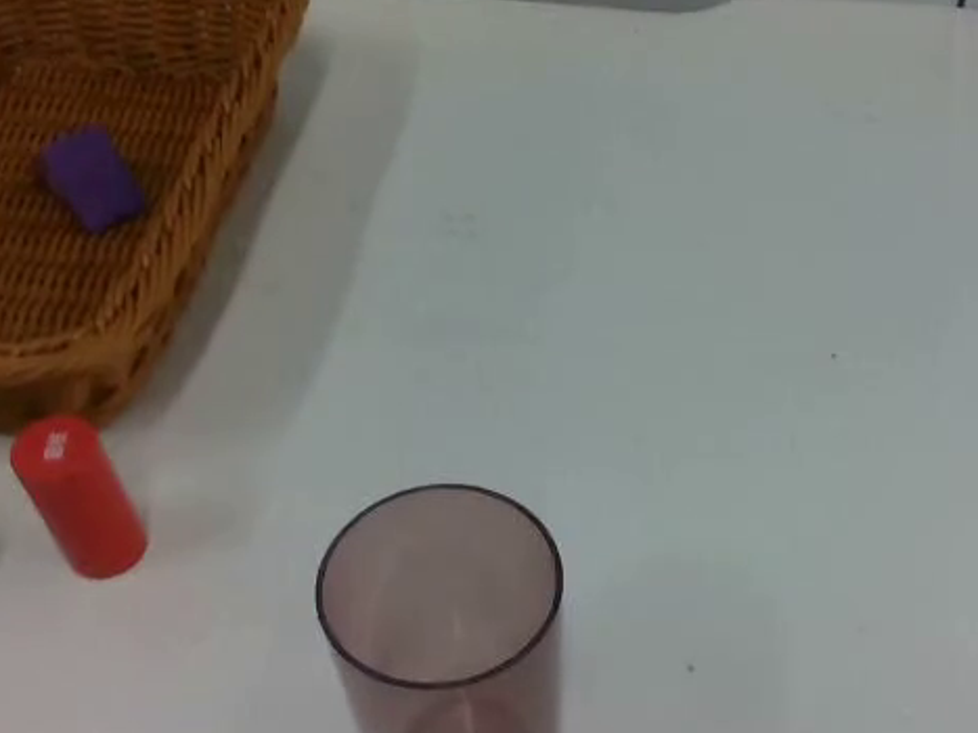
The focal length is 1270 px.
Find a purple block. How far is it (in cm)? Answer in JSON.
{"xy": [84, 168], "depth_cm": 57.4}
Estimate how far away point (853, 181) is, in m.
0.625
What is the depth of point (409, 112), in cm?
66.3
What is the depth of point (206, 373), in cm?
53.9
